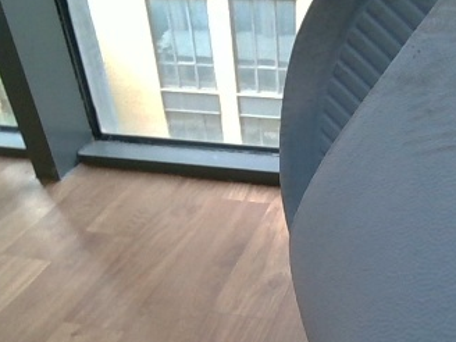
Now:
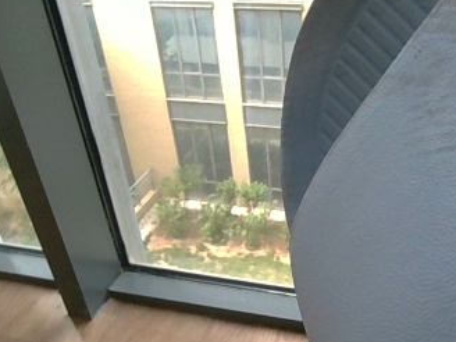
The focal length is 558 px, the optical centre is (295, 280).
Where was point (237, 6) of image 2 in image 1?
out of view
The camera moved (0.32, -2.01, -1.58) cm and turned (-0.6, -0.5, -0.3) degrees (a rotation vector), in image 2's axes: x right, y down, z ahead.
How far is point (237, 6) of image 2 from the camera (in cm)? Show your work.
In image 1: out of view, so can't triangulate
Estimated depth ≈ 83.6 cm
